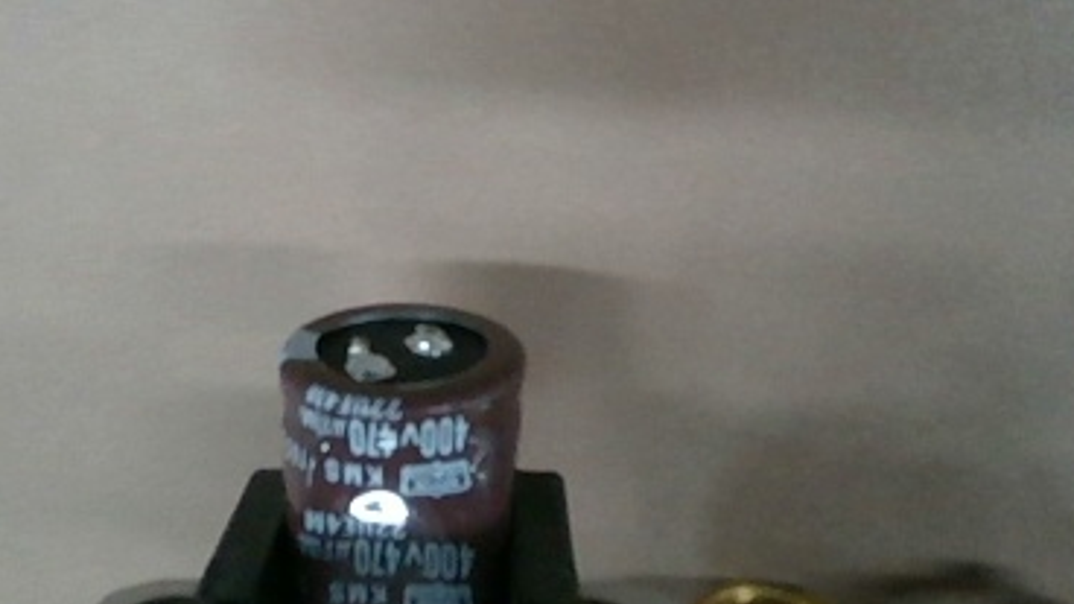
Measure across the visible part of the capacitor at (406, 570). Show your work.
True span ~ 2.4 cm
Edge pixels: (302, 570), (503, 570)
Apparent span = 503 - 302 = 201 px
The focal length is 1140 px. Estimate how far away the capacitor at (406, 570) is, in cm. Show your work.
Depth = focal length * true span / apparent span = 1140 * 2.4 / 201 = 13.6 cm
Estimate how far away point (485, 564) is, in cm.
13.1
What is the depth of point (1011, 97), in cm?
16.5
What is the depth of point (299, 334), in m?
0.142
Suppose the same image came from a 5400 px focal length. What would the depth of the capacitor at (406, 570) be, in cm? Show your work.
Depth = focal length * true span / apparent span = 5400 * 2.4 / 201 = 64.5 cm
